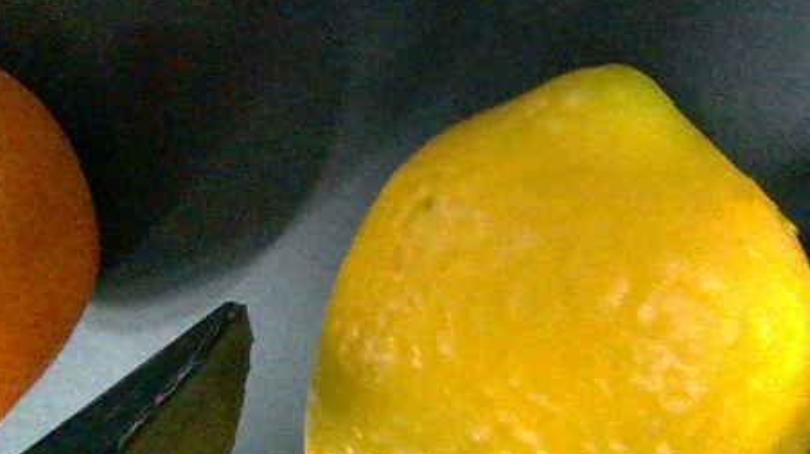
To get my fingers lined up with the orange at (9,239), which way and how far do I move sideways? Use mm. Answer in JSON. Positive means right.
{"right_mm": -97}
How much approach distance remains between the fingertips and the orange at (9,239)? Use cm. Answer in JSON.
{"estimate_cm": 3.1}
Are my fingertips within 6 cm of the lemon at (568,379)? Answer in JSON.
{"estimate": true}
